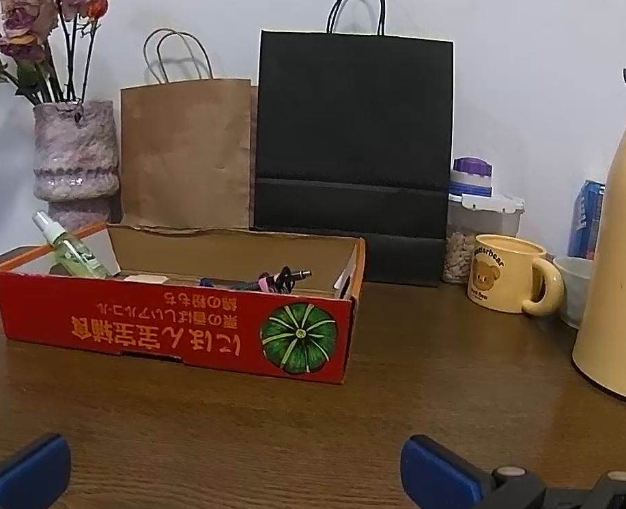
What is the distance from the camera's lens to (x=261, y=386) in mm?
379

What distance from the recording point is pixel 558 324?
559 mm

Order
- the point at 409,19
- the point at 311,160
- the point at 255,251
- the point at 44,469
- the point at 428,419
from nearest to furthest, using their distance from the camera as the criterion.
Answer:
the point at 44,469
the point at 428,419
the point at 255,251
the point at 311,160
the point at 409,19

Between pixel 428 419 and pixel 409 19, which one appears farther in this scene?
pixel 409 19

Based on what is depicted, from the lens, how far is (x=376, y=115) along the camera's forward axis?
63.6 centimetres

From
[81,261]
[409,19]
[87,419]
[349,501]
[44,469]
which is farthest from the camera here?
[409,19]

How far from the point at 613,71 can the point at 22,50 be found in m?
0.882

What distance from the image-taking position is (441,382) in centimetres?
40.7

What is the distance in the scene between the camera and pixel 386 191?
0.654 metres

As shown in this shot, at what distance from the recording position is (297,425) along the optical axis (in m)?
0.330

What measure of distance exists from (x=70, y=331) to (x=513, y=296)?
0.492 metres

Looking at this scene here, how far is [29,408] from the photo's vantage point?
1.028 ft

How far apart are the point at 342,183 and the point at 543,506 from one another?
1.952ft

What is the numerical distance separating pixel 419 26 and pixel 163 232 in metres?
0.486

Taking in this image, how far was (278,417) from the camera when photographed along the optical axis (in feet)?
1.110

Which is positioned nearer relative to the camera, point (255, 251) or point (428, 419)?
point (428, 419)

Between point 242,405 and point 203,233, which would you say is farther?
point 203,233

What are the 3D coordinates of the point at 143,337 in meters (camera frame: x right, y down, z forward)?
(-0.140, 0.068, 0.399)

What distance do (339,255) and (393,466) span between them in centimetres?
33.0

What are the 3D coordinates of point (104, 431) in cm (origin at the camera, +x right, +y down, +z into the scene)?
(-13.6, 11.5, 29.9)

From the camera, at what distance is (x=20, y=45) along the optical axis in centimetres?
54.1

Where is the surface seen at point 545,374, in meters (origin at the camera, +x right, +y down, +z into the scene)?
(0.221, 0.104, 0.432)

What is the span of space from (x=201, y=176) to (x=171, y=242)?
0.434ft
